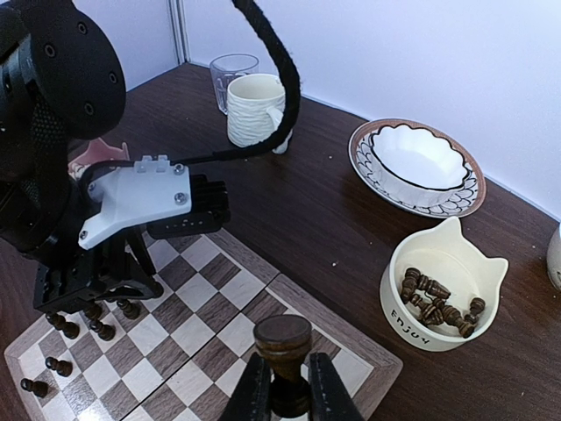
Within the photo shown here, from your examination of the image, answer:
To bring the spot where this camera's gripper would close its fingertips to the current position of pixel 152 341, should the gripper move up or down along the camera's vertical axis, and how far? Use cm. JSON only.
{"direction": "down", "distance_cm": 6.2}

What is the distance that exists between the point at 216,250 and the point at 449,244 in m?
0.25

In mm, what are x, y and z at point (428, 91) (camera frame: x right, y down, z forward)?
(237, -192, 428)

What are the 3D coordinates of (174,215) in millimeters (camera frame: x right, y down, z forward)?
(-63, 4, 163)

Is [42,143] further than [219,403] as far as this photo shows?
No

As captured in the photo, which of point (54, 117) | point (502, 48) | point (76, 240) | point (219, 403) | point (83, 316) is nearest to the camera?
point (54, 117)

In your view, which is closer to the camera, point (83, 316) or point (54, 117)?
point (54, 117)

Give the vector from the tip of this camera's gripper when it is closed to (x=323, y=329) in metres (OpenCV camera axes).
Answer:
(0.031, 0.050, 0.149)

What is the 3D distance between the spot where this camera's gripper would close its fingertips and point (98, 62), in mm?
136

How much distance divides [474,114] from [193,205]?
454mm

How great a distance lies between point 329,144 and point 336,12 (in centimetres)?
24.0

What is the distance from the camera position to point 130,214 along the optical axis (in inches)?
5.88

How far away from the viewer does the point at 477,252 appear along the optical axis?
0.910 feet

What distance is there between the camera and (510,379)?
21.5cm

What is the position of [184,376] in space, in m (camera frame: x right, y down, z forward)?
(-0.082, 0.138, 0.207)

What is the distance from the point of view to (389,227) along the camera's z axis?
348 mm

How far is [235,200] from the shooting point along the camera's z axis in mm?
371

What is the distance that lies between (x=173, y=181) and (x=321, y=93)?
0.46 meters

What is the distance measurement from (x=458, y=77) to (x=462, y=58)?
0.110 ft

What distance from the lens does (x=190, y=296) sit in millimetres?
257

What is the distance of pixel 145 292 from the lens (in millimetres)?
218

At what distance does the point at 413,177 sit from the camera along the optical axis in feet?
1.27

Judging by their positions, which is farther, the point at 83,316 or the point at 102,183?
the point at 83,316

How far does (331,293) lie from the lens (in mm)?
291

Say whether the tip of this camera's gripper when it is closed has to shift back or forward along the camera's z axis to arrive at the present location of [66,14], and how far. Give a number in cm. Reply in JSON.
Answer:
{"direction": "back", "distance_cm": 1.9}

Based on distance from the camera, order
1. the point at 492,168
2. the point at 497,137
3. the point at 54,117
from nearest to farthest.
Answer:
1. the point at 54,117
2. the point at 497,137
3. the point at 492,168

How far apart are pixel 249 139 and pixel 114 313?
29.0 centimetres
